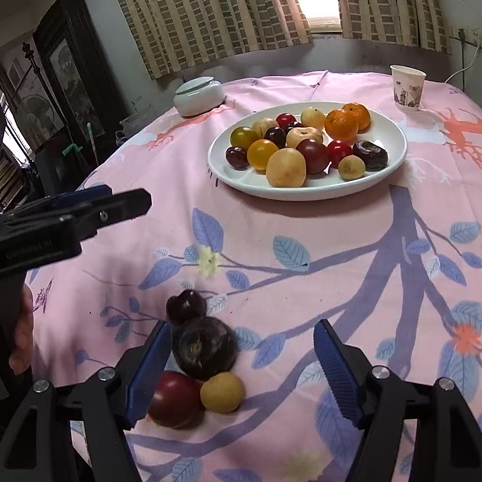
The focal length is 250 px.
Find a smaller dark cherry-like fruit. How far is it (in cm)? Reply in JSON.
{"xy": [186, 306], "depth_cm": 18.1}
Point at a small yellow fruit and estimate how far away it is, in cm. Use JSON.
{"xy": [222, 392], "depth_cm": 13.5}
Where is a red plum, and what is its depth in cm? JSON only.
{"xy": [175, 404], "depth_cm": 13.3}
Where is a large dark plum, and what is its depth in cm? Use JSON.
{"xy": [205, 348], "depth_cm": 15.5}
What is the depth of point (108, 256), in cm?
28.3
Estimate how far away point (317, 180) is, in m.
0.249
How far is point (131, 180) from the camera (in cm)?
40.0
